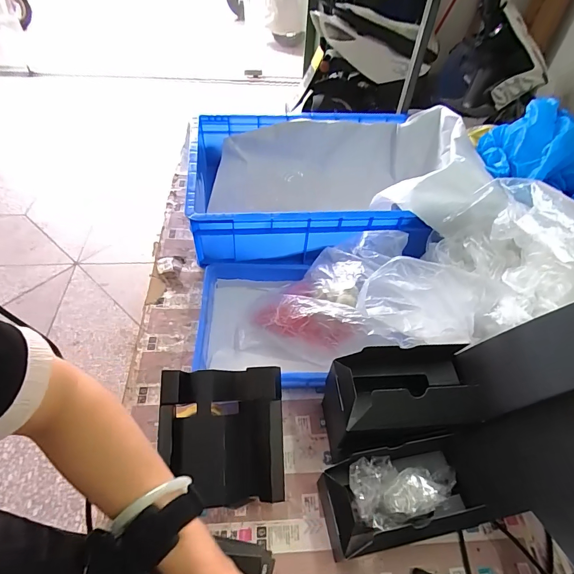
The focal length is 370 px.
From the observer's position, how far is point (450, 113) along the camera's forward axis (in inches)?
36.84

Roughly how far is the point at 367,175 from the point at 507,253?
17.75 inches

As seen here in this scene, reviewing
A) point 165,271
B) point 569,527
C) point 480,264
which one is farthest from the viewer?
point 165,271

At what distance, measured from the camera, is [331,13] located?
2.158m

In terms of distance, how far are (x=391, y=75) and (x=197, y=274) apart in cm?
212.9

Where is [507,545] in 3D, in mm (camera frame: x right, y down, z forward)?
(311, 365, 511)

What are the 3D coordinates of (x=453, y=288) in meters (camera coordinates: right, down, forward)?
(0.228, 0.003, 0.501)

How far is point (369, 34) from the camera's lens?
1.958 m

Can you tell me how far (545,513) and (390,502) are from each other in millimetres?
181

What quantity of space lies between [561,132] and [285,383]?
79.3 centimetres

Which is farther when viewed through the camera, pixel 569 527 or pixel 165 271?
pixel 165 271

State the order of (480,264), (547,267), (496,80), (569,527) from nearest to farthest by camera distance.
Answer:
1. (569,527)
2. (547,267)
3. (480,264)
4. (496,80)

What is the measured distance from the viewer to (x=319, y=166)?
0.948 metres

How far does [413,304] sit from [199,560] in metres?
0.405

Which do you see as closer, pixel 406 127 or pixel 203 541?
pixel 203 541

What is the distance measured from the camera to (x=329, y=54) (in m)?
2.174

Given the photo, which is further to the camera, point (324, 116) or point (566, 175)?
point (324, 116)

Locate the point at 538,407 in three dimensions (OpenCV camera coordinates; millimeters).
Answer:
(304, 146, 439)

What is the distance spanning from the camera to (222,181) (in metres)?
1.017

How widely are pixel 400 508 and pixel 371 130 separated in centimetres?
84.5

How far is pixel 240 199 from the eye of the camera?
1.042m

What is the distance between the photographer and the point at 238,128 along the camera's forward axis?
0.942 meters

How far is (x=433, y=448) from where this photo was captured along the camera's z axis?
49.9 centimetres
